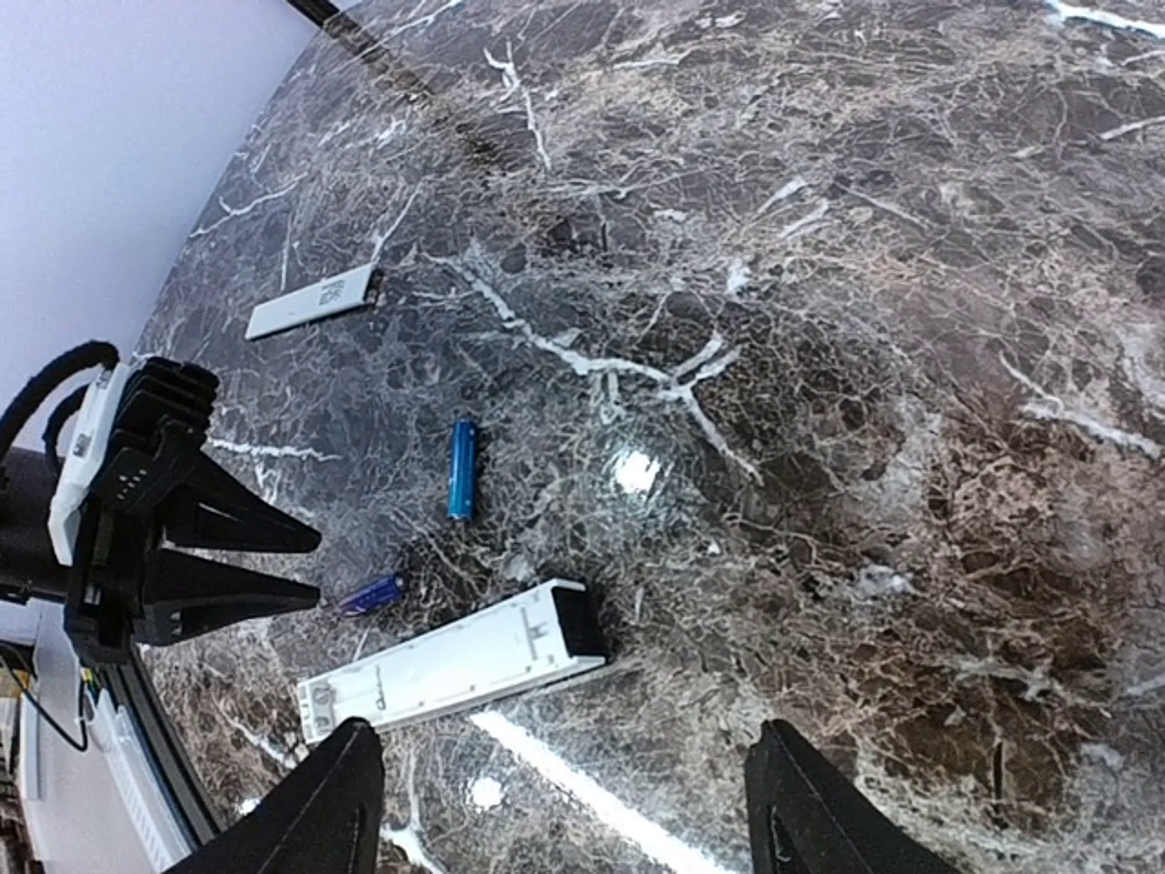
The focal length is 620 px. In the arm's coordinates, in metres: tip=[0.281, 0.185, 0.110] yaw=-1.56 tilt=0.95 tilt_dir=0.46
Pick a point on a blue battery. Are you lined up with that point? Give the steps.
Blue battery: at (463, 474)
Where the gripper would land, going straight down: (741, 710)
Error right in the picture ≈ -0.108 m
Error up in the picture ≈ 0.094 m
Picture right, in the arm's axes = (cos(yaw), sin(yaw)) = (cos(-1.56), sin(-1.56)) = (0.011, -1.000)
Picture up, in the arm's axes = (-sin(yaw), cos(yaw)) = (1.000, 0.011)
Move = error right * picture right + error up * picture up = -0.108 * (0.011, -1.000) + 0.094 * (1.000, 0.011) = (0.093, 0.109) m
Target = tip + move = (0.281, 0.185) + (0.093, 0.109) = (0.374, 0.294) m
Distance to move = sqrt(0.093^2 + 0.109^2) = 0.143 m
Lined up (within 0.02 m)? 0.143 >= 0.02, so no
